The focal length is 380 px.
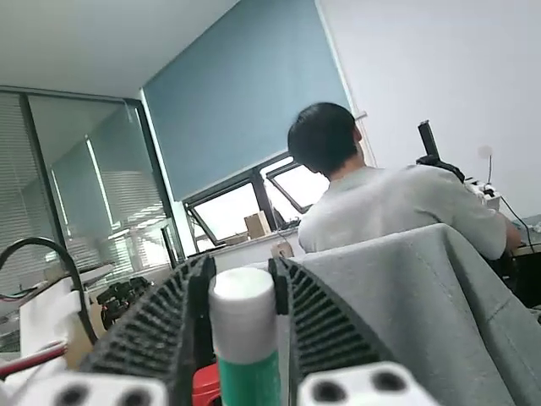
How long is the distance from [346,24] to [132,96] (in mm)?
2042

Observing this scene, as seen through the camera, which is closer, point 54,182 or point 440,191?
point 440,191

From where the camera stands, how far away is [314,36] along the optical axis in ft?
7.605

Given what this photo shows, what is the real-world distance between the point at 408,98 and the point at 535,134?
0.589 metres

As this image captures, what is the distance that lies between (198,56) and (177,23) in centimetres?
28.5

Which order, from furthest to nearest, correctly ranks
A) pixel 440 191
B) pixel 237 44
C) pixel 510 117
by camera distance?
1. pixel 237 44
2. pixel 510 117
3. pixel 440 191

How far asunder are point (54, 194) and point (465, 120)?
8.824ft

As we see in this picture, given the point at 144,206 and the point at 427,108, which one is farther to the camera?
the point at 144,206

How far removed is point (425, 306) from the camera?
564mm

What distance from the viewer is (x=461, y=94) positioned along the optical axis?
1.835 metres

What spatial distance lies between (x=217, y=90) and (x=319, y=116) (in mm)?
2045

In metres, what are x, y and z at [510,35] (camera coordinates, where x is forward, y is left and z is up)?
(1.686, -1.076, 0.719)

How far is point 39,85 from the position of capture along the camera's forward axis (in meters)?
2.867

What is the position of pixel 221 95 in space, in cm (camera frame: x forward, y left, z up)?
(282.4, 32.8, 76.0)

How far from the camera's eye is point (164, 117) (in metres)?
3.245

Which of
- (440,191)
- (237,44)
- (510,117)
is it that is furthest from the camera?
(237,44)

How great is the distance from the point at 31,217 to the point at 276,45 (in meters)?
2.032

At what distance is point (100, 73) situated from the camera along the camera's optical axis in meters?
2.960

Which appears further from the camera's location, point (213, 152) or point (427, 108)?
point (213, 152)

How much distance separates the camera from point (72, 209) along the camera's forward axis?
286.6 cm

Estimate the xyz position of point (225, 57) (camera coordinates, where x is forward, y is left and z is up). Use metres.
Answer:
(2.771, 0.290, 1.019)

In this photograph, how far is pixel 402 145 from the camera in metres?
2.034

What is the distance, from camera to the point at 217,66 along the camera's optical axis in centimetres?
281.9
